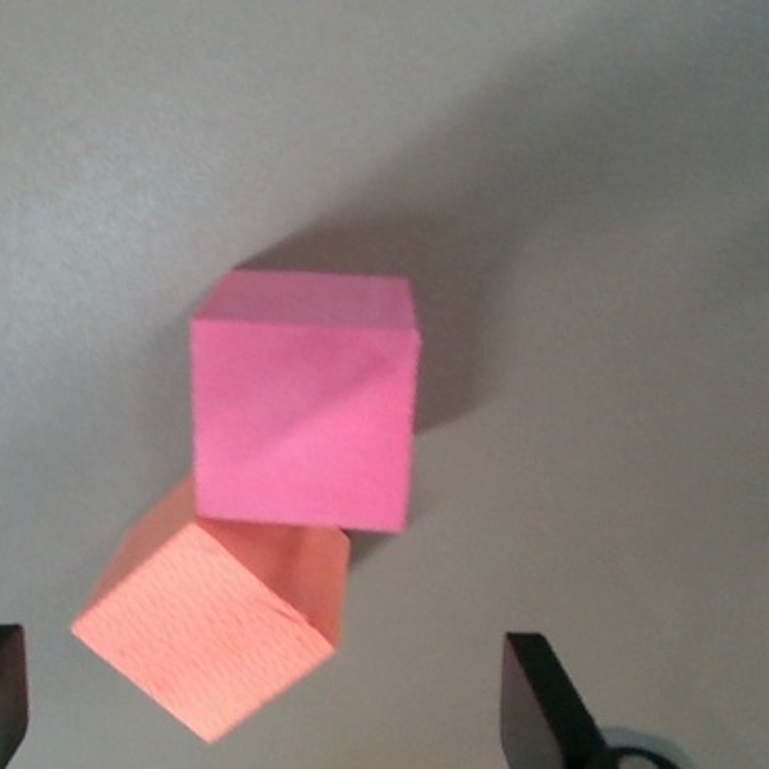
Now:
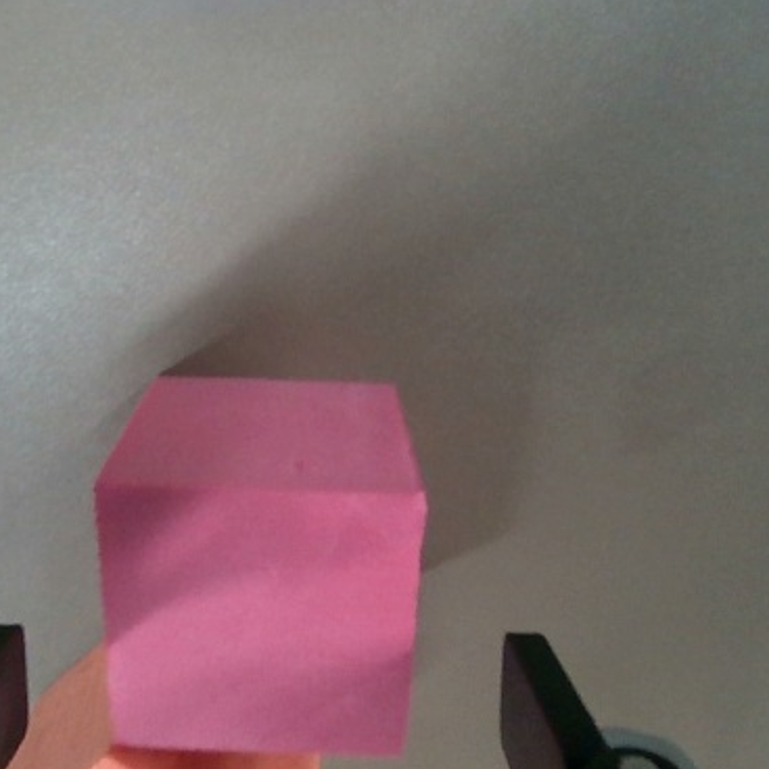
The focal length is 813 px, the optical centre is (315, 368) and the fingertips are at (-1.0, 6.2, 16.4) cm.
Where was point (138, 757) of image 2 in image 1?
[214, 526]
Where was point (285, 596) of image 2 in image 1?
[320, 405]
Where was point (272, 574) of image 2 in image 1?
[312, 389]
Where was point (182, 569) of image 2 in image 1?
[250, 384]
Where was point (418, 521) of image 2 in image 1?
[414, 350]
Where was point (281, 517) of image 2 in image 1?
[319, 347]
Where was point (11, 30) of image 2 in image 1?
[131, 9]
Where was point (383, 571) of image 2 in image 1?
[388, 387]
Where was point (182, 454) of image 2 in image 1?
[251, 308]
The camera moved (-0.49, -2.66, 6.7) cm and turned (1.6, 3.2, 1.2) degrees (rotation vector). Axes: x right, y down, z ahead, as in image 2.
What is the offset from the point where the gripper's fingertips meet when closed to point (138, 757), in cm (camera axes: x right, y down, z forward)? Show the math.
In image 1: (214, 526)
Lens distortion: small
Without the rotation = (214, 526) rotated by (-1.6, -3.2, -1.2) degrees = (170, 554)
Parallax in y = 554 − 757 = -203 px
Pixels from centre = 554 − 368 = 186 px
Depth = (focal length × move down − pixels from centre × move ahead) / parallax = (813 × (-2.66) − 186 × 6.7) / (-203) = (-2162.58 − 1246.2) / (-203) = -3408.78 / (-203) = 16.8 cm
Right of the camera = (x − centre x) × depth / focal length = (138 − 315) × 16.8 / 813 = -3.7 cm
Down from the camera = (y − centre y) × depth / focal length = (757 − 368) × 16.8 / 813 = 8.0 cm
From the fingertips = (right, down, depth) − fingertips = (-3.7, 8.0, 16.8) − (-1.0, 6.2, 16.4) = (-2.7, 1.8, 0.4) cm
Between the fingers? no
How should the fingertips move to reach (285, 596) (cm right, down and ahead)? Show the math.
In image 1: (320, 405)
Lens distortion: small
Without the rotation = (320, 405) rotated by (-1.6, -3.2, -1.2) degrees = (276, 428)
Parallax in y = 428 − 596 = -168 px
Pixels from centre = 428 − 368 = 60 px
Depth = (focal length × move down − pixels from centre × move ahead) / parallax = (813 × (-2.66) − 60 × 6.7) / (-168) = (-2162.58 − 402) / (-168) = -2564.58 / (-168) = 15.3 cm
Right of the camera = (x − centre x) × depth / focal length = (285 − 315) × 15.3 / 813 = -0.6 cm
Down from the camera = (y − centre y) × depth / focal length = (596 − 368) × 15.3 / 813 = 4.3 cm
From the fingertips = (right, down, depth) − fingertips = (-0.6, 4.3, 15.3) − (-1.0, 6.2, 16.4) = (0.4, -1.9, -1.1) cm
Between the fingers? no
